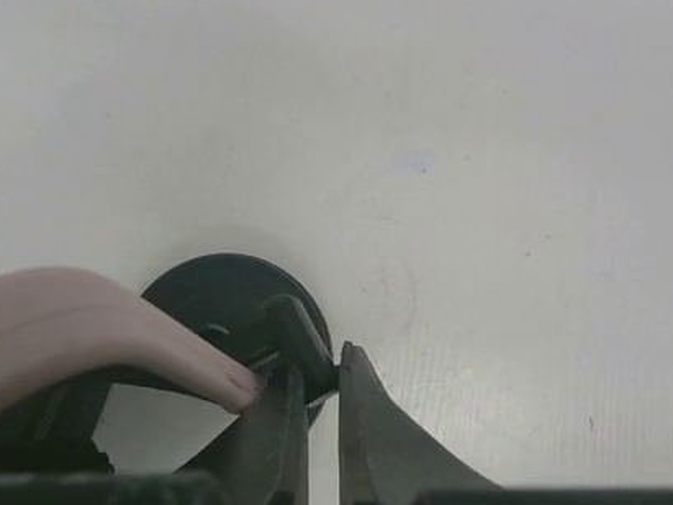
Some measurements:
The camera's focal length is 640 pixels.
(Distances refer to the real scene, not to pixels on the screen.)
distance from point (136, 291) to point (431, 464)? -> Somewhere around 0.295 m.
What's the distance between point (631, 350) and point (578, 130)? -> Looks like 0.136 m.
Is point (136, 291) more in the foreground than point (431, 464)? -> no
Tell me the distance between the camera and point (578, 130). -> Looks like 0.396 m.
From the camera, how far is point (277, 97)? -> The camera is 0.384 m from point (277, 97).
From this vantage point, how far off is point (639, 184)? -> Point (639, 184) sits about 0.391 m away.
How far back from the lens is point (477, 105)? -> Point (477, 105) sits about 0.394 m away.
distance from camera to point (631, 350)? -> It's 0.367 m away.
